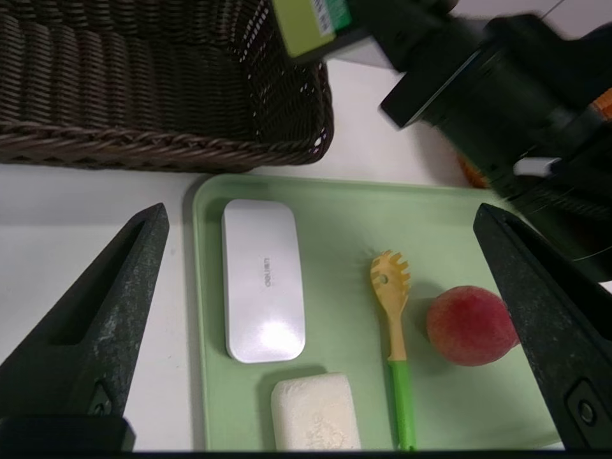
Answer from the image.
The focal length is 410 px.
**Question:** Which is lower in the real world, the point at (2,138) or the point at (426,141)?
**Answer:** It's the point at (426,141).

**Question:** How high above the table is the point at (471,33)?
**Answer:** Its height is 23.1 cm.

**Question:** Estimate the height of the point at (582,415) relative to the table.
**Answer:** Its height is 27.3 cm.

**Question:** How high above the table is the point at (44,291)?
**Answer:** Its height is 0.0 cm.

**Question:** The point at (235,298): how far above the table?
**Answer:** Its height is 3.4 cm.

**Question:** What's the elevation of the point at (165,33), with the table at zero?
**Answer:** It's 2.2 cm up.

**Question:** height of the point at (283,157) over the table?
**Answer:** It's 9.8 cm up.

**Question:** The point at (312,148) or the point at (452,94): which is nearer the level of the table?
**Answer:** It's the point at (312,148).

